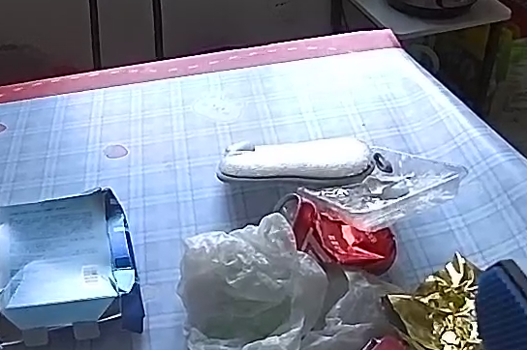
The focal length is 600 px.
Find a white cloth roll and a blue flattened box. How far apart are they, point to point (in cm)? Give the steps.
White cloth roll: pixel (295, 159), depth ≈ 58.8 cm
Blue flattened box: pixel (61, 263), depth ≈ 52.2 cm
Gap in the image plane ≈ 23.9 cm
Depth gap = 58.8 − 52.2 = 6.6 cm
Straight-line distance = √(gap in the image plane² + depth gap²) = √(23.9² + 6.6²) = 24.8 cm
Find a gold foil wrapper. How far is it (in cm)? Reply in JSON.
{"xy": [442, 317], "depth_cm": 42.8}
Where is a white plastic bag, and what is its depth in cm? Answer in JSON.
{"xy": [245, 297], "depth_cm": 44.5}
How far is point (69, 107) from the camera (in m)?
0.763
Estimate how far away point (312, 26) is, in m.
1.843
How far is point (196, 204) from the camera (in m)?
0.608
